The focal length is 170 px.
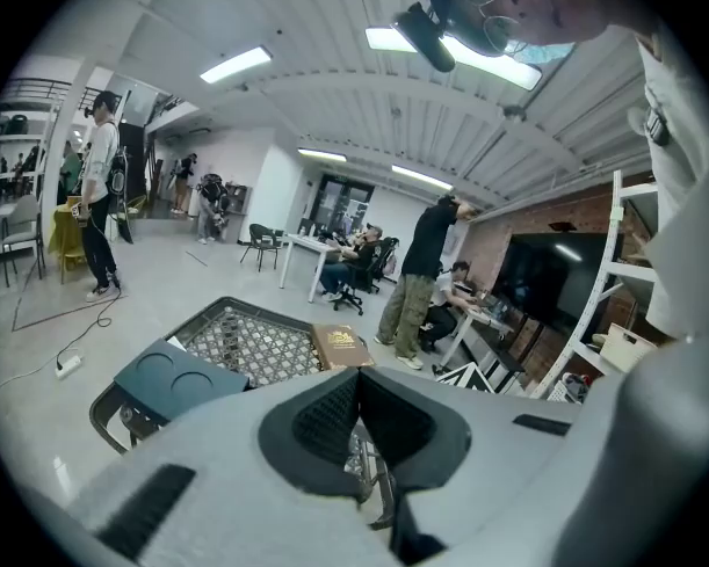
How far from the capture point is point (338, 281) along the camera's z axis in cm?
247.5

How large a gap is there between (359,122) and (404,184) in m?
2.184

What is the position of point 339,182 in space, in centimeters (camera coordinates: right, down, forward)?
(-42.9, -285.0, 451.0)

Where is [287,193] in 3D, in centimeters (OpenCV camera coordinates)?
(-179.2, -240.7, 417.6)

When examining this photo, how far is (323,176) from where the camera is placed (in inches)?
180.04

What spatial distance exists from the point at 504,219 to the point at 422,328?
271.3 centimetres

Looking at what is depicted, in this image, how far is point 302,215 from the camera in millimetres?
5146

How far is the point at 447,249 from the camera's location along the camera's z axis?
13.949ft

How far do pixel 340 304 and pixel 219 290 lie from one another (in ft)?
5.295

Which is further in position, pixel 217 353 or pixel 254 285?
pixel 254 285

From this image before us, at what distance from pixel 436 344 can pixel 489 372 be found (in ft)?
3.265

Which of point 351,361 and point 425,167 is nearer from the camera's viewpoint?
point 351,361

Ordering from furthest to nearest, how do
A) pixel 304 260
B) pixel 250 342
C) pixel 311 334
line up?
pixel 304 260 → pixel 311 334 → pixel 250 342

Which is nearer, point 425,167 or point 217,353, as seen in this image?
point 217,353

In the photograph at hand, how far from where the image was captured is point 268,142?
296.0 centimetres

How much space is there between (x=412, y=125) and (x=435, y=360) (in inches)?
132.01

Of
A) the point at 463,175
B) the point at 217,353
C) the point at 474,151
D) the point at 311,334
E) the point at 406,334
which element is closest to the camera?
the point at 217,353

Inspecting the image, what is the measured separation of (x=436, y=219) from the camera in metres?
1.454

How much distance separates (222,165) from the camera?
10.536 ft

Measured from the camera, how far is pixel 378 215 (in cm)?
444.8

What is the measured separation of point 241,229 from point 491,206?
5.790 m

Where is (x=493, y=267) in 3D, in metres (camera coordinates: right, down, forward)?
(2.426, -0.280, 2.566)

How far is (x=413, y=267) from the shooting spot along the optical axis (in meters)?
1.609
